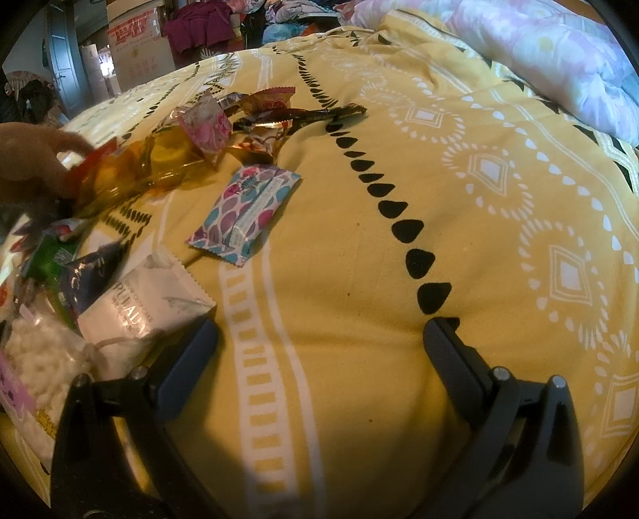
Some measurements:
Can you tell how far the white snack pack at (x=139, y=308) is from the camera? 3.6 inches from the camera.
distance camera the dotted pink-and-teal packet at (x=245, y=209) 5.2 inches, roughly.
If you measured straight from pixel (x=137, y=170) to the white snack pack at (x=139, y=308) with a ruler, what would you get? Estimated: 5.3 inches.
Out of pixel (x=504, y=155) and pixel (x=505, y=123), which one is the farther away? I think pixel (x=505, y=123).
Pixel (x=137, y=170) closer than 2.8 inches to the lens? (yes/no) no
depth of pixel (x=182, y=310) 3.9 inches, roughly.
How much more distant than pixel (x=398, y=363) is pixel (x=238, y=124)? About 4.7 inches.
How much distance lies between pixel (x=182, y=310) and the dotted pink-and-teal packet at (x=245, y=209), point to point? Best guess: 2.5 inches.
